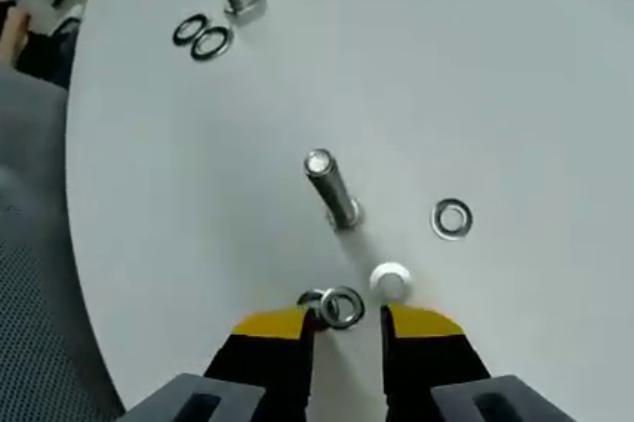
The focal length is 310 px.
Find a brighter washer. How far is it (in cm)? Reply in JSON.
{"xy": [390, 280], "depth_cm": 12.9}
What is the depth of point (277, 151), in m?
0.162
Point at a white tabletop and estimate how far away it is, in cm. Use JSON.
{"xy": [551, 36], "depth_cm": 16.9}
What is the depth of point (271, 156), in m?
0.161
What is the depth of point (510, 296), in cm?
11.7
